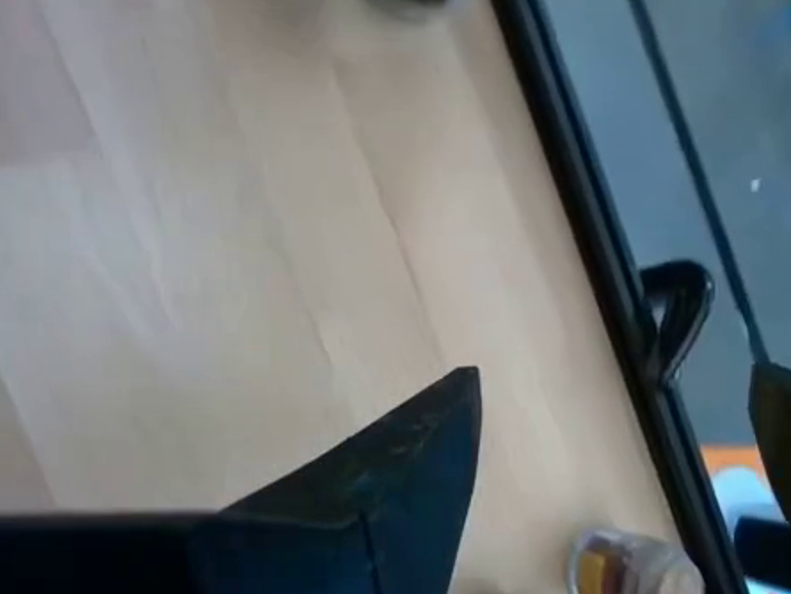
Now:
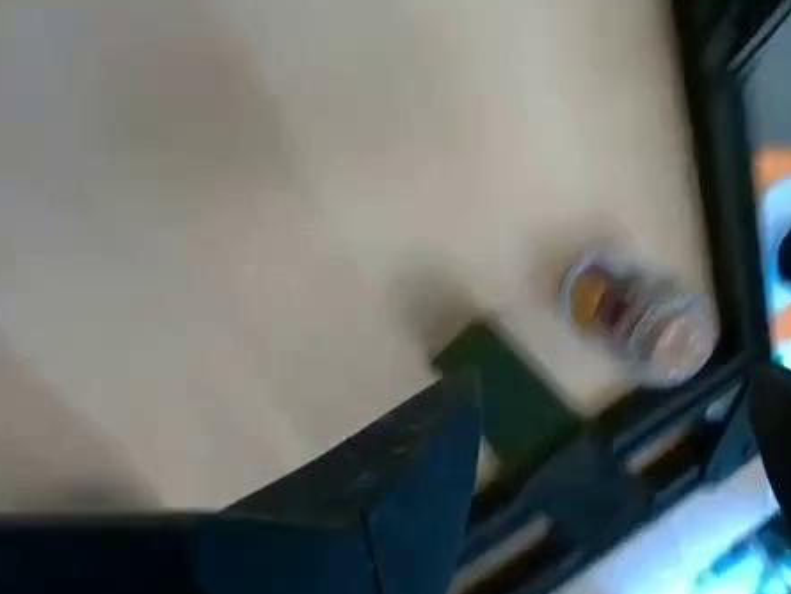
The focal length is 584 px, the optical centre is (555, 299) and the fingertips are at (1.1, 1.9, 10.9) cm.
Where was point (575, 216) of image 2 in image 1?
[570, 501]
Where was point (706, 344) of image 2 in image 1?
[698, 593]
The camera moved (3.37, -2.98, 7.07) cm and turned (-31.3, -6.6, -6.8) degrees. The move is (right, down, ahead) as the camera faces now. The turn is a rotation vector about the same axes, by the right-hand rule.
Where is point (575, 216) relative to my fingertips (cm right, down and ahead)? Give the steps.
Match in image 1: (570, 501)
Lens distortion: small
Without the rotation = (570, 501) rotated by (31.3, 6.6, 6.8) degrees = (633, 178)
Shift in x = 633 − 575 = 58 px
Pixels from centre = 633 − 555 = 78 px
Depth = (focal length × move right − pixels from centre × move ahead) / shift = (584 × 3.37 − 78 × 7.07) / 58 = (1968.08 − 551.46) / 58 = 1416.62 / 58 = 24.4 cm
Right of the camera = (x − centre x) × depth / focal length = (575 − 555) × 24.4 / 584 = 0.8 cm
Down from the camera = (y − centre y) × depth / focal length = (216 − 299) × 24.4 / 584 = -3.5 cm
From the fingertips = (right, down, depth) − fingertips = (0.8, -3.5, 24.4) − (1.1, 1.9, 10.9) = (-0.3, -5.4, 13.5) cm
Between the fingers? no
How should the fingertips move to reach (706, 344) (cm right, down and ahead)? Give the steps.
Match in image 1: (698, 593)
Lens distortion: small
Without the rotation = (698, 593) rotated by (31.3, 6.6, 6.8) degrees = (737, 273)
Shift in y = 273 − 344 = -71 px
Pixels from centre = 273 − 299 = -26 px
Depth = (focal length × move down − pixels from centre × move ahead) / shift = (584 × (-2.98) − (-26) × 7.07) / (-71) = (-1740.32 − (-183.82)) / (-71) = -1556.5 / (-71) = 21.9 cm
Right of the camera = (x − centre x) × depth / focal length = (706 − 555) × 21.9 / 584 = 5.7 cm
Down from the camera = (y − centre y) × depth / focal length = (344 − 299) × 21.9 / 584 = 1.7 cm
From the fingertips = (right, down, depth) − fingertips = (5.7, 1.7, 21.9) − (1.1, 1.9, 10.9) = (4.6, -0.2, 11.0) cm
Between the fingers? no
